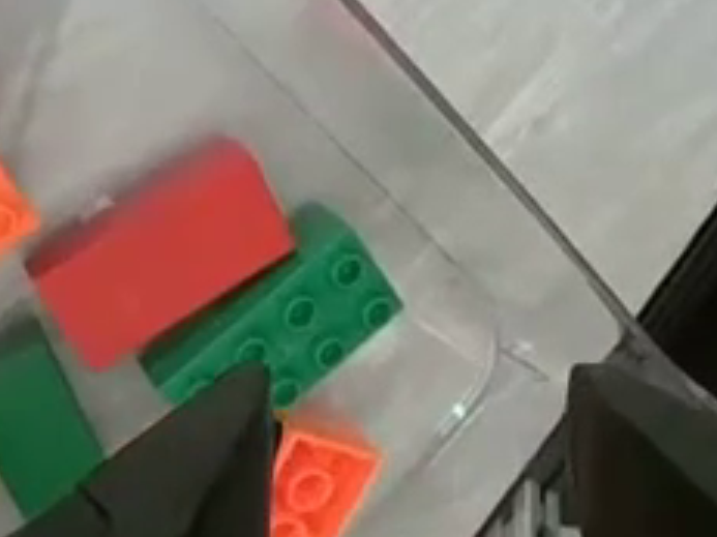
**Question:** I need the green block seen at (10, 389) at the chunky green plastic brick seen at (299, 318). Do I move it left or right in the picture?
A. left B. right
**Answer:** B

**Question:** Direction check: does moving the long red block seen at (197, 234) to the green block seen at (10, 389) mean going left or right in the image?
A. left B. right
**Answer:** A

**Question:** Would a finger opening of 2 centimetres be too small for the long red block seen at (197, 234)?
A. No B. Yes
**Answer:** B

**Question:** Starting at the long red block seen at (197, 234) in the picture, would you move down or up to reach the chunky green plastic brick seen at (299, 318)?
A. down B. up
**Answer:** A

